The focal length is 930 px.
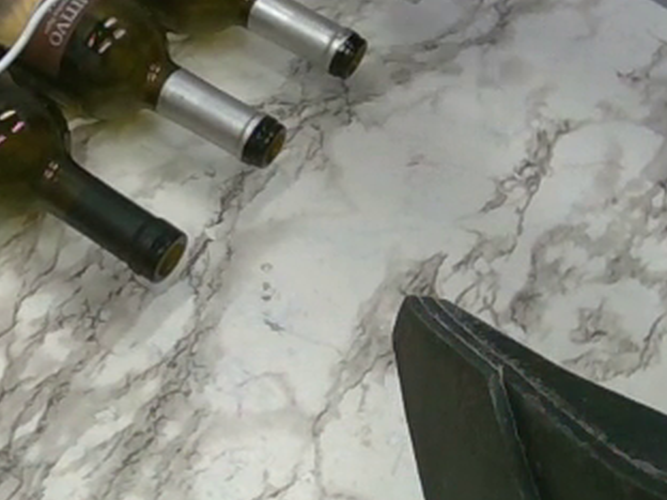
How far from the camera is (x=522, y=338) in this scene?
1.689 ft

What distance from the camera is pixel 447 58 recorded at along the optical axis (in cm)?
63.0

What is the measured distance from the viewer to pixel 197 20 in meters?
0.555

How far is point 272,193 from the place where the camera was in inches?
21.23

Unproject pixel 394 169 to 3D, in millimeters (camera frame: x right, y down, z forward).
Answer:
(34, -48, 566)

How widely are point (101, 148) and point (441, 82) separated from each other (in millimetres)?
226

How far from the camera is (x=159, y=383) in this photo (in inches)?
18.08

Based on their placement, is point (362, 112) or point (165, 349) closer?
point (165, 349)

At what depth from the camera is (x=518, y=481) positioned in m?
0.108

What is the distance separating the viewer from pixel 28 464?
42.2 cm

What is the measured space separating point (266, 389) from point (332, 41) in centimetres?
20.8

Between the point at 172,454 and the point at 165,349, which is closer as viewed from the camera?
the point at 172,454

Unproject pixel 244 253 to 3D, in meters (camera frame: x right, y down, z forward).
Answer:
(-0.050, 0.002, 0.512)

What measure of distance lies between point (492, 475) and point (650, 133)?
544 mm

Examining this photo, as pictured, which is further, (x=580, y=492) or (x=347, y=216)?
(x=347, y=216)

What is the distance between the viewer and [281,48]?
0.608 metres

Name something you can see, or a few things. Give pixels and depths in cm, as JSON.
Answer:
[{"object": "bottles", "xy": [73, 30], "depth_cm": 48.4}]

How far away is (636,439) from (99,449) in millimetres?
374
